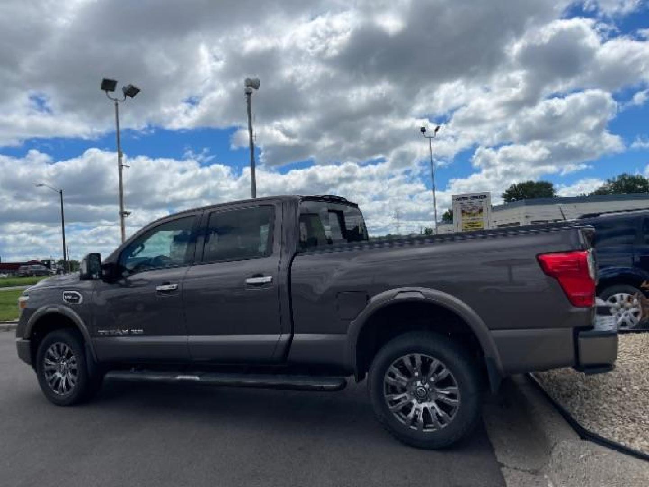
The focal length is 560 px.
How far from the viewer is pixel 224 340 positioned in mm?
4844

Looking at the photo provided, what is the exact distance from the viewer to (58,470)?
13.5ft

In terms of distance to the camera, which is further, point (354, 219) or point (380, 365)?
point (354, 219)

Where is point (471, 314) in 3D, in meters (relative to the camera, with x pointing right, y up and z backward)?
(1.02, -0.49, -3.91)

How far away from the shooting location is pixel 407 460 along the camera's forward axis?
4020 millimetres

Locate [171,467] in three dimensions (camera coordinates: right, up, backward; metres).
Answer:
(-1.11, -1.62, -4.09)

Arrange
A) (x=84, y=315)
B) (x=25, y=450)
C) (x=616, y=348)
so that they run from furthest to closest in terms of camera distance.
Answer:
1. (x=84, y=315)
2. (x=25, y=450)
3. (x=616, y=348)

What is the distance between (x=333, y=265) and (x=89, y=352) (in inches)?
114

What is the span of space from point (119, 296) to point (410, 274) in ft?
9.63

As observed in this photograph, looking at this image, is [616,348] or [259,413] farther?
[259,413]

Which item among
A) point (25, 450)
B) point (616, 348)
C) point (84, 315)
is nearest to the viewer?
point (616, 348)

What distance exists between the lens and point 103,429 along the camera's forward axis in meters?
5.07

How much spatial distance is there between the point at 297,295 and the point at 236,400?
1981 millimetres

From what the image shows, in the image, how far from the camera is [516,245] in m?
3.84

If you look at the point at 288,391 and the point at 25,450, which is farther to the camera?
the point at 288,391

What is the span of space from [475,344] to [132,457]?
2781 mm

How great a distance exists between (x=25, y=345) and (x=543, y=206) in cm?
4744

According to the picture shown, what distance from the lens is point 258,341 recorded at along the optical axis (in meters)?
4.69

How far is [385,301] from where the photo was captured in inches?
163

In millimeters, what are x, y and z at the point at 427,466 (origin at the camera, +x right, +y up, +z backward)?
(708, -1535, -3883)

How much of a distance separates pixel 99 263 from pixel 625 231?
6838 mm

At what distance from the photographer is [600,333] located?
12.2ft

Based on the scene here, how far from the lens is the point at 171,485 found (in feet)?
12.4
